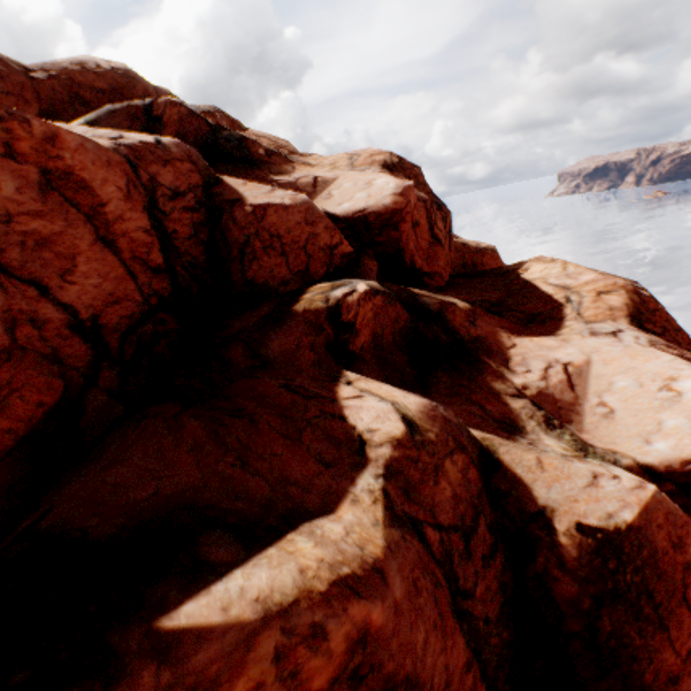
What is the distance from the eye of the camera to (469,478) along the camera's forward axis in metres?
13.2

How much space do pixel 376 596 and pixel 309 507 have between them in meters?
2.56

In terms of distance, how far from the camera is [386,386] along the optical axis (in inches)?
583

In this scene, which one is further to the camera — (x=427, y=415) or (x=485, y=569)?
(x=427, y=415)

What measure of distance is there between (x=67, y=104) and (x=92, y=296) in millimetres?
16585

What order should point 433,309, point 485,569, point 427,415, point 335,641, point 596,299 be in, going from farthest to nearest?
point 596,299
point 433,309
point 427,415
point 485,569
point 335,641

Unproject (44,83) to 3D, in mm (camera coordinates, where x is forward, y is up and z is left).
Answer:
(25495, 13537, 15503)

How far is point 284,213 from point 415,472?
40.3ft

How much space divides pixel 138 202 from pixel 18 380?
26.7 ft

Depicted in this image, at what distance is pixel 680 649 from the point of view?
40.7 ft

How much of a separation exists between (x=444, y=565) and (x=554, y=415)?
8215 millimetres

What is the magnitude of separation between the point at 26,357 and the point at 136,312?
4.86 m

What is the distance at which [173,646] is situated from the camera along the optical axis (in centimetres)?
659

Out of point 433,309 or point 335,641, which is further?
point 433,309

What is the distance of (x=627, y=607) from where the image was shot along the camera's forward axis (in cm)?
1228

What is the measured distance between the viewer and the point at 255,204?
20528 mm

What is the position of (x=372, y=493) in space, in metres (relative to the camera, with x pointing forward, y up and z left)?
(10.92, -3.02, -0.55)

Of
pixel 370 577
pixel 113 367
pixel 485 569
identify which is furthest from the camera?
pixel 113 367

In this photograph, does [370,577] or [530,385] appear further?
[530,385]

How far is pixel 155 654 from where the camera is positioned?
643 centimetres

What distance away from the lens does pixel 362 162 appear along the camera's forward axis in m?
30.2

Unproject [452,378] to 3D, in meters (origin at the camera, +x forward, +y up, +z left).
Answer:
(17.92, -1.09, -3.69)

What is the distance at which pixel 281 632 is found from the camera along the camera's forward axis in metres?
7.26
